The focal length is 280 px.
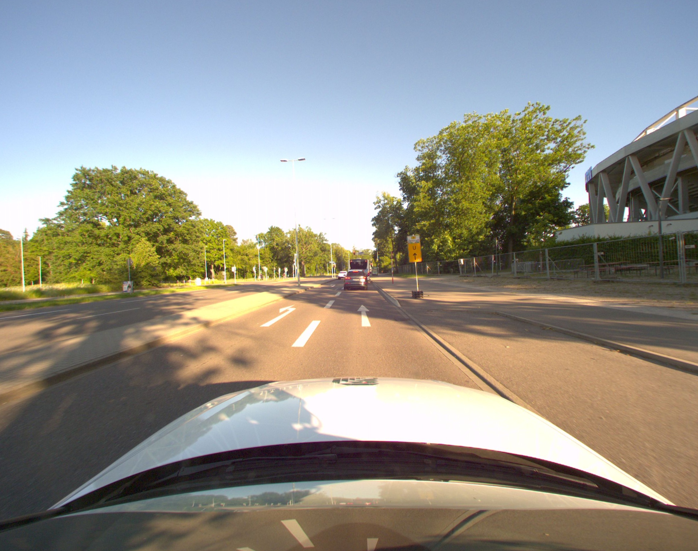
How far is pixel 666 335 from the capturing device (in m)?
4.60

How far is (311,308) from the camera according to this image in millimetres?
11477

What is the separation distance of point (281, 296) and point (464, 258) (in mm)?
29296

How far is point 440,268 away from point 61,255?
54.0 m

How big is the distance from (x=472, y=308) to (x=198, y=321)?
334 inches

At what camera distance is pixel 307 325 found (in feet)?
25.8

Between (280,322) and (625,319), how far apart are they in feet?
27.6

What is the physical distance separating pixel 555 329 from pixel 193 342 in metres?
7.83

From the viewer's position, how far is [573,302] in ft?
27.8

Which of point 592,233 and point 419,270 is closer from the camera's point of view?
point 592,233

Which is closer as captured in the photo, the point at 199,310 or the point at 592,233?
the point at 199,310

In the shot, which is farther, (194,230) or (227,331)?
(194,230)

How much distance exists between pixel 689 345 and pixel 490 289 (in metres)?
10.6

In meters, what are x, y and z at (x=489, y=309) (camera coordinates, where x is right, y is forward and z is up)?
(4.36, 8.56, -1.05)

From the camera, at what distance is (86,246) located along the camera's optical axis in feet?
143

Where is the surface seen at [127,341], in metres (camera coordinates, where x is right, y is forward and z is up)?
(-4.64, 5.89, -1.35)

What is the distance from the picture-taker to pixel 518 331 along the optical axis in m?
6.10

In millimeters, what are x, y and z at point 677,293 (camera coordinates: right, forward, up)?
(9970, 8315, -543)

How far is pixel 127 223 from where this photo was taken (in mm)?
42163

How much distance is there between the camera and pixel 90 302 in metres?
17.9

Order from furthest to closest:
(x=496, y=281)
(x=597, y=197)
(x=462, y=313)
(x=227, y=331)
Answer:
(x=597, y=197)
(x=496, y=281)
(x=462, y=313)
(x=227, y=331)

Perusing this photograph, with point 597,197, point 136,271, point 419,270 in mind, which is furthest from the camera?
point 597,197

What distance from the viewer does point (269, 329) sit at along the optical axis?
7.43 metres
